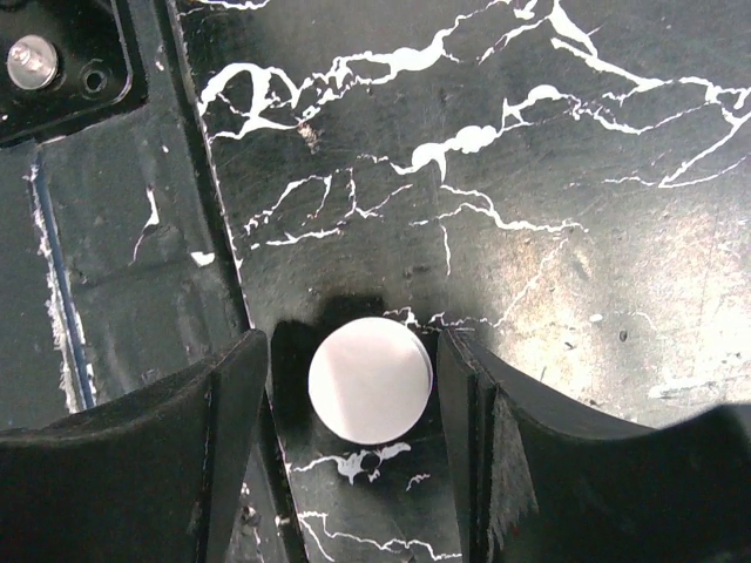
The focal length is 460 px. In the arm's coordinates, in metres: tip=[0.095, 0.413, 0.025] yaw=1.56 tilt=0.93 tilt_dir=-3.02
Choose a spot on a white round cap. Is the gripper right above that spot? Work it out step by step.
White round cap: at (371, 370)
Where the gripper would land: (351, 337)
Gap right in the picture ≈ 0.007 m
Gap up in the picture ≈ -0.011 m
Picture right, in the arm's axes = (cos(yaw), sin(yaw)) = (cos(1.56), sin(1.56)) = (0.011, 1.000)
Picture up, in the arm's axes = (-sin(yaw), cos(yaw)) = (-1.000, 0.011)
Move = gap right × picture right + gap up × picture up = 0.007 × (0.011, 1.000) + (-0.011) × (-1.000, 0.011) = (0.011, 0.007) m
Target = tip + move = (0.095, 0.413) + (0.011, 0.007) = (0.106, 0.420) m
Distance to move = √(0.011² + 0.007²) = 0.013 m
Lined up (within 0.02 m)? 0.013 < 0.02, so yes
